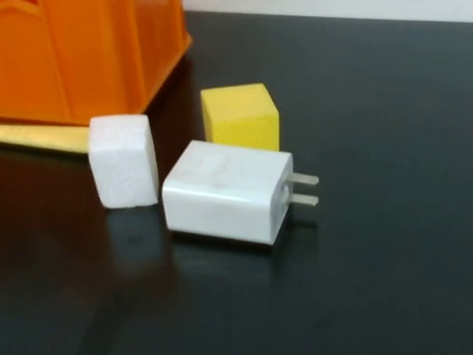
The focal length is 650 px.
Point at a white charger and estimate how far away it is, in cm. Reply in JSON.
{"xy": [224, 191], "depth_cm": 30.2}
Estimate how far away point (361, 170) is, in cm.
37.1
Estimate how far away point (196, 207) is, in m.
0.307
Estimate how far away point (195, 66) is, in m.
0.452
